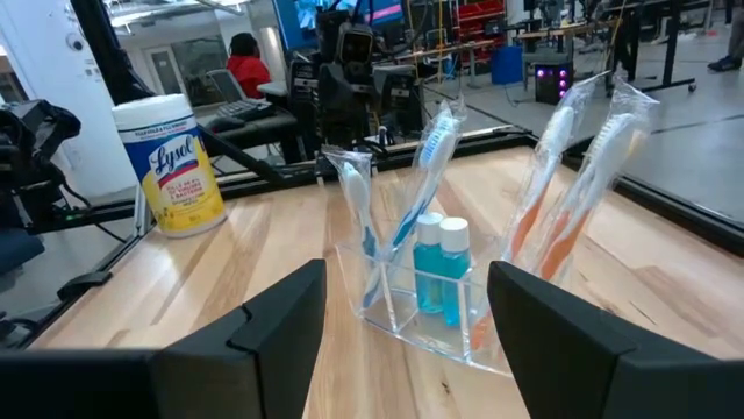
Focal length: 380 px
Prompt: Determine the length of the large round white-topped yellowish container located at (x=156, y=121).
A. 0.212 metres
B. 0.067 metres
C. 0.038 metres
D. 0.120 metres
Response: A

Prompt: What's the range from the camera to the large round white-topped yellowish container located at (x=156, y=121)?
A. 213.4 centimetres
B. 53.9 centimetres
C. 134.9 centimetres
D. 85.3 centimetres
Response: B

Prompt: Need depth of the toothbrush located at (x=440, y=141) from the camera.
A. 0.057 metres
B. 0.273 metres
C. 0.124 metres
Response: B

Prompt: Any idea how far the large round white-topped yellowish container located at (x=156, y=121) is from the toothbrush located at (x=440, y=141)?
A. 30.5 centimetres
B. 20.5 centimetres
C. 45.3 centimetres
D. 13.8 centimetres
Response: C

